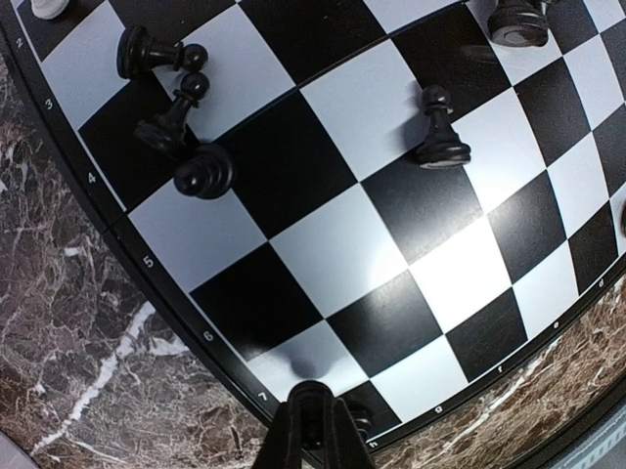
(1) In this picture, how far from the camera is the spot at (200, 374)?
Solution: 12.9 cm.
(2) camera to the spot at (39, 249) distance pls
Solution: 11.2 cm.
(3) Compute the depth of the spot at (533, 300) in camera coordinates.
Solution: 10.9 cm.
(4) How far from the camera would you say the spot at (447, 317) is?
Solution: 10.8 cm.
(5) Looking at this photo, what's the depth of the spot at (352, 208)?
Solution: 9.7 cm.
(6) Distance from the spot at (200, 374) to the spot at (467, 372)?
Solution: 11.0 cm.
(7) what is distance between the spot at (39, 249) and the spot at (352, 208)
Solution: 12.8 cm.
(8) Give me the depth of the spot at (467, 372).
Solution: 11.6 cm.
